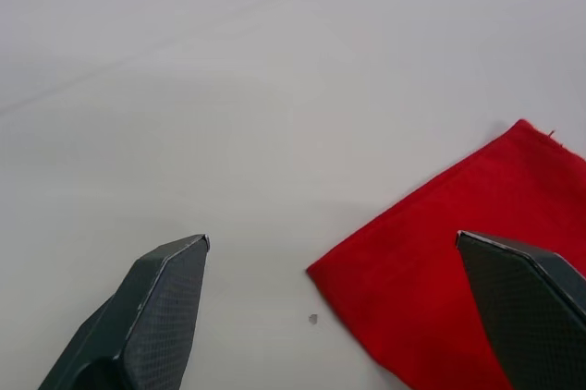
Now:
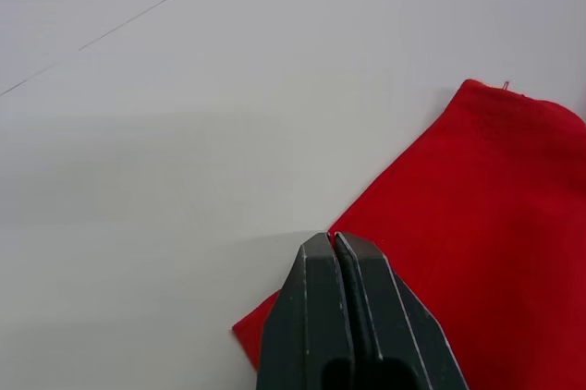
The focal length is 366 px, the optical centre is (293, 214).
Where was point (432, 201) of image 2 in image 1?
[499, 209]
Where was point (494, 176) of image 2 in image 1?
[549, 201]
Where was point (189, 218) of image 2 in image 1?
[315, 183]
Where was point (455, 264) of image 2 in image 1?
hidden
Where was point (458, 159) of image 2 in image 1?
[524, 181]
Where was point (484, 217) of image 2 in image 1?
[536, 230]
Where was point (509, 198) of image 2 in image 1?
[558, 220]
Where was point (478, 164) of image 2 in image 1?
[538, 188]
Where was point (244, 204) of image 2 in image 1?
[358, 181]
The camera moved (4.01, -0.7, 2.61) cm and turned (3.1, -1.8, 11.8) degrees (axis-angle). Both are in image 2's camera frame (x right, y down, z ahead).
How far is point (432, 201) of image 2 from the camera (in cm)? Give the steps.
Match in image 1: (499, 209)
Lens distortion: small
Corrected for the turn = (499, 209) rotated by (-3.1, 1.8, -11.8) degrees = (510, 185)
Parallax in x = 510 − 432 = 78 px
Pixels from centre = 510 − 293 = 217 px
Depth = (focal length × move right − pixels from centre × move ahead) / parallax = (366 × 4.01 − 217 × 2.61) / 78 = (1467.66 − 566.37) / 78 = 901.29 / 78 = 11.6 cm
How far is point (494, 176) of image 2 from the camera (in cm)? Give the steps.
Match in image 1: (549, 201)
Lens distortion: small
Corrected for the turn = (549, 201) rotated by (-3.1, 1.8, -11.8) degrees = (559, 166)
Parallax in x = 559 − 494 = 65 px
Pixels from centre = 559 − 293 = 266 px
Depth = (focal length × move right − pixels from centre × move ahead) / parallax = (366 × 4.01 − 266 × 2.61) / 65 = (1467.66 − 694.26) / 65 = 773.4 / 65 = 11.9 cm
